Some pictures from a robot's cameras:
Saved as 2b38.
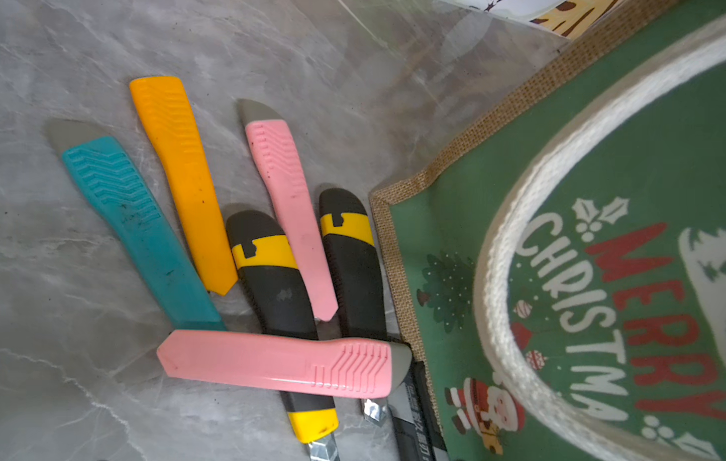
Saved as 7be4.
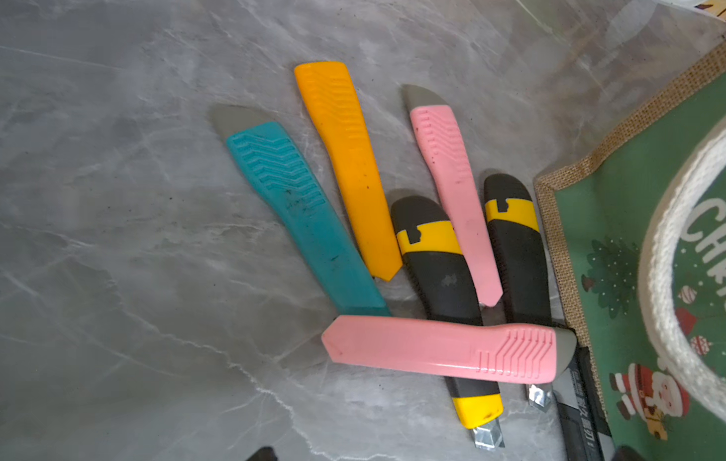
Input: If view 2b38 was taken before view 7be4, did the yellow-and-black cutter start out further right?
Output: no
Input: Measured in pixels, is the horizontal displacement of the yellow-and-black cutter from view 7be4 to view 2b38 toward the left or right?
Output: left
